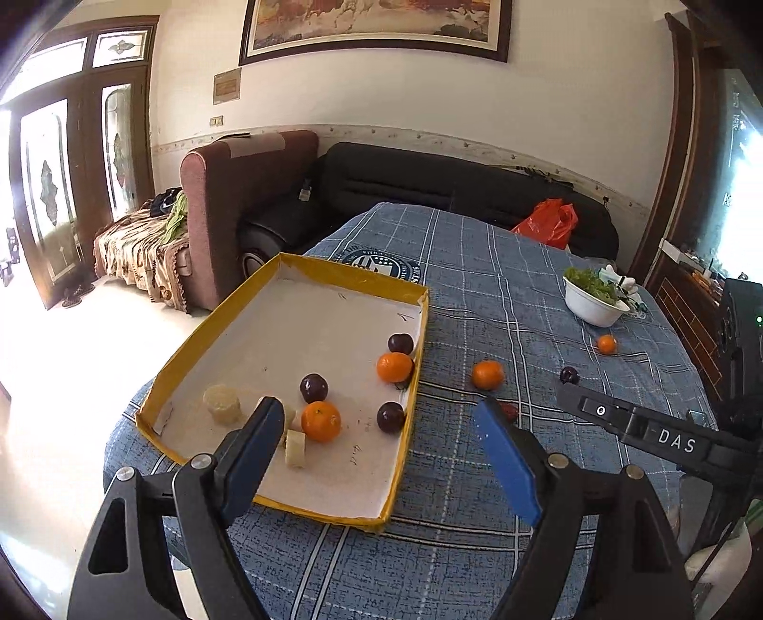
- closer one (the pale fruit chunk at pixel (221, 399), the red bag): pale fruit chunk
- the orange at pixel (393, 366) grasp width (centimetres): 3.7
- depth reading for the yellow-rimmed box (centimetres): 37.0
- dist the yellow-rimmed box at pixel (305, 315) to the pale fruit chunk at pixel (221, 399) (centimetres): 17.3
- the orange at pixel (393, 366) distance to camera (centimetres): 29.0
